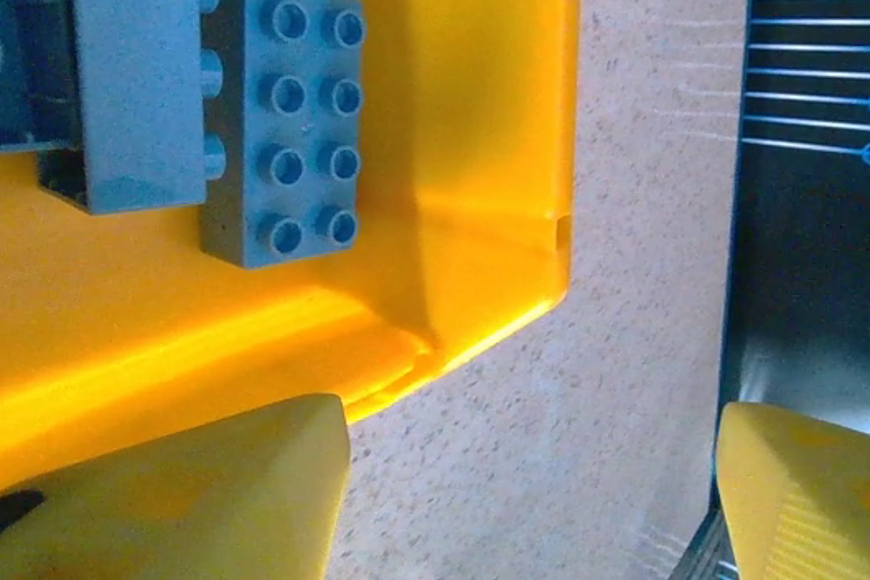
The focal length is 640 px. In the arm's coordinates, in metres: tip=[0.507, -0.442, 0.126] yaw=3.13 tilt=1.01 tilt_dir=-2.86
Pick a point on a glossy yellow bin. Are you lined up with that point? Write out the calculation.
Glossy yellow bin: at (132, 338)
Going straight down, the gripper lands at: (173, 291)
Gap right in the image ~ -0.010 m
Gap up in the image ~ -0.008 m
Image right, in the arm's axes = (cos(yaw), sin(yaw)) = (cos(3.13), sin(3.13)) = (-1.000, 0.012)
Image up, in the arm's axes = (-sin(yaw), cos(yaw)) = (-0.012, -1.000)
Move = gap right * image right + gap up * image up = -0.010 * (-1.000, 0.012) + (-0.008) * (-0.012, -1.000) = (0.010, 0.008) m
Target = tip + move = (0.507, -0.442) + (0.010, 0.008) = (0.517, -0.434) m
Length of the move = sqrt(0.010**2 + 0.008**2) = 0.013 m
Lined up (within 0.02 m)? 0.013 < 0.02, so yes
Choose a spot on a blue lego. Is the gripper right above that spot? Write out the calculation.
Blue lego: at (285, 42)
Going straight down, the gripper lands at: (173, 291)
Gap right in the image ~ 0.017 m
Gap up in the image ~ 0.056 m
Image right, in the arm's axes = (cos(yaw), sin(yaw)) = (cos(3.13), sin(3.13)) = (-1.000, 0.012)
Image up, in the arm's axes = (-sin(yaw), cos(yaw)) = (-0.012, -1.000)
Move = gap right * image right + gap up * image up = 0.017 * (-1.000, 0.012) + 0.056 * (-0.012, -1.000) = (-0.018, -0.056) m
Target = tip + move = (0.507, -0.442) + (-0.018, -0.056) = (0.489, -0.498) m
Length of the move = sqrt((-0.018)**2 + (-0.056)**2) = 0.059 m
Lined up (within 0.02 m)? 0.059 >= 0.02, so no
